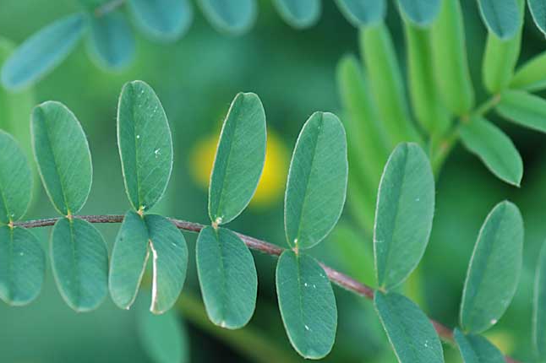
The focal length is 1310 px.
Jaw opening for the green leaflet located at (402, 214)? Report lengths in mm.
Answer: 6 mm
To pick up the dark green leaf located at (315, 181), how wide is it across? Report lengths in mm.
Answer: 6 mm
What's the distance from my viewpoint to the dark green leaf located at (315, 181)?
(A) 131 mm
(B) 235 mm
Answer: A
How far into the scene is the green leaflet located at (402, 214), counting from the camera?
(A) 74 mm
(B) 133 mm
Answer: B
how long is the green leaflet located at (402, 214)
Report lengths in mm.
Answer: 15 mm
